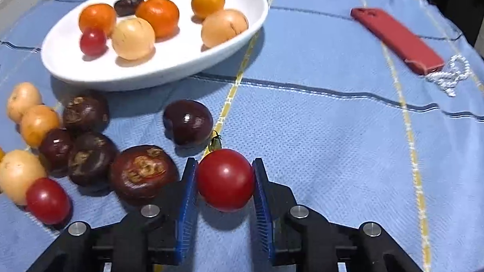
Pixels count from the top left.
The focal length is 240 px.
Prompt: open gripper how much for the tomato near x=226, y=179? Tell me briefly.
Response: 3.0 cm

Prompt: need distance the tomato near x=226, y=179 to the scarred maroon fruit near x=144, y=171
Tell me briefly.
Response: Around 4.9 cm.

Prompt: Quick one: depth of the tomato near x=226, y=179? Tell me briefly.
Response: I'd say 10.7 cm.

